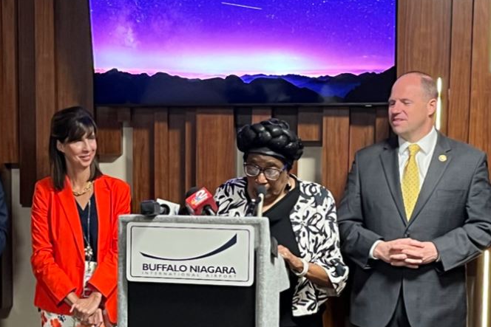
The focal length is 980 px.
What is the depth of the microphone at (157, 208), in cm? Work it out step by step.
Edges: (139, 209), (180, 206)
Actual span parallel to the image plane ≈ 11.5 cm
Span in pixels = √((180 − 139)² + (209 − 206)²) = 41 px
Distance = focal length × actual span / span in pixels = 980 × 11.5 / 41 = 274.9 cm
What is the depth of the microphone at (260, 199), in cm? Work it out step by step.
Edges: (262, 184), (259, 217)
Actual span parallel to the image plane ≈ 9.6 cm
Span in pixels = √((262 − 259)² + (217 − 184)²) = 33 px
Distance = focal length × actual span / span in pixels = 980 × 9.6 / 33 = 285.1 cm
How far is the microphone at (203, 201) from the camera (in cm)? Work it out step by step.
Edges: (184, 206), (217, 206)
Actual span parallel to the image plane ≈ 9.5 cm
Span in pixels = 217 − 184 = 33 px
Distance = focal length × actual span / span in pixels = 980 × 9.5 / 33 = 282.1 cm
